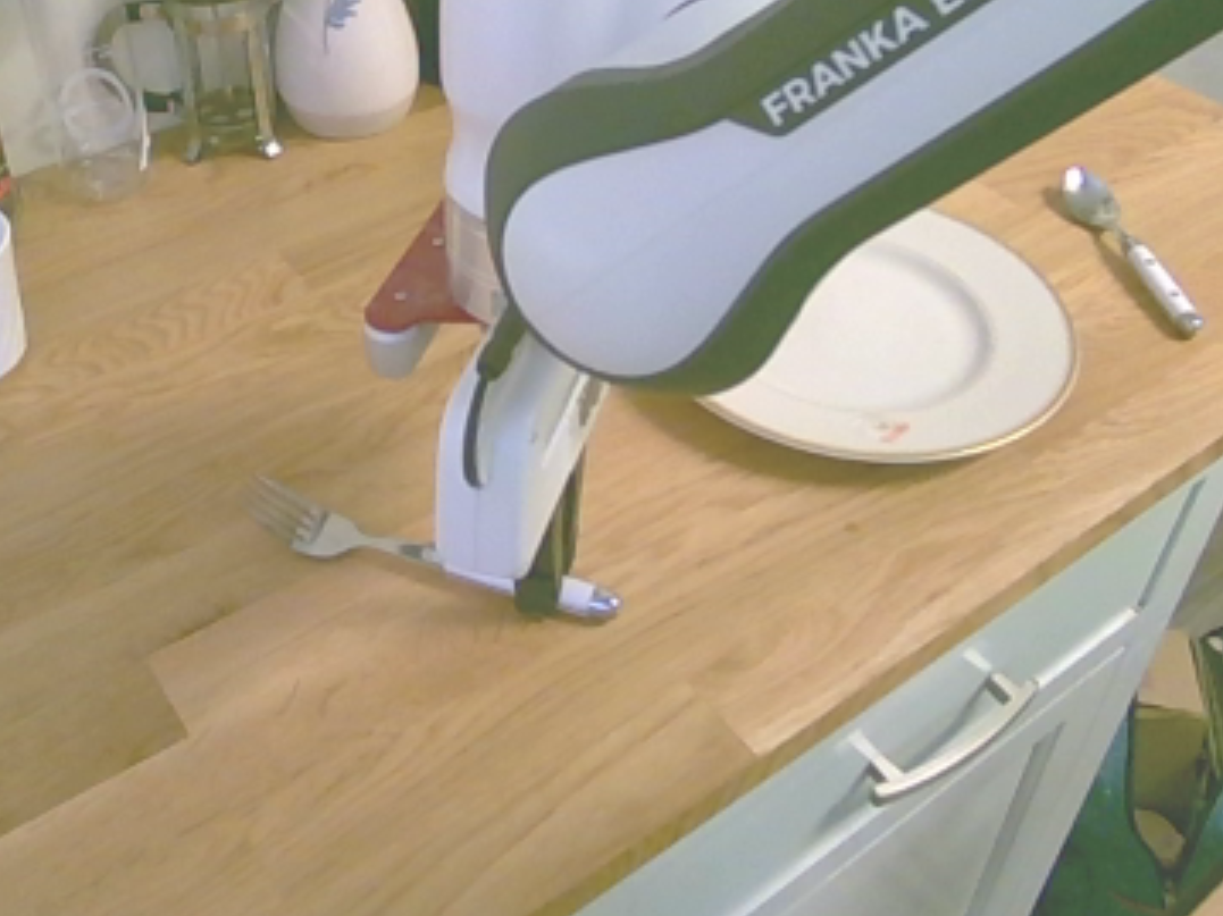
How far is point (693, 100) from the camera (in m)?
0.337
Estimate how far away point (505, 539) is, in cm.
49.0
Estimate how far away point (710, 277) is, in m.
0.347
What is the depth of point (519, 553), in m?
0.494
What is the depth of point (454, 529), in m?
0.496
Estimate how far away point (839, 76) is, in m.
0.314
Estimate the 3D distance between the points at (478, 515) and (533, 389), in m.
0.050
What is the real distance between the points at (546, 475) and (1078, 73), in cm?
27.1
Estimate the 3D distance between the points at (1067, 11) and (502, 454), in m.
0.252
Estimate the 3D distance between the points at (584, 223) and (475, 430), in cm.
13.0
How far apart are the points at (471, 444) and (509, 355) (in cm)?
3.6
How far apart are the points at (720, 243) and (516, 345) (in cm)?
15.5
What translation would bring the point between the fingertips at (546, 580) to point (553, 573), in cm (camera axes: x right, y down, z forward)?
0.2, -0.8, -2.2
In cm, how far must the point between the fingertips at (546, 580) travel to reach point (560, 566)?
3.0
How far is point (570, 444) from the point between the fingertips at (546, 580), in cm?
12.0
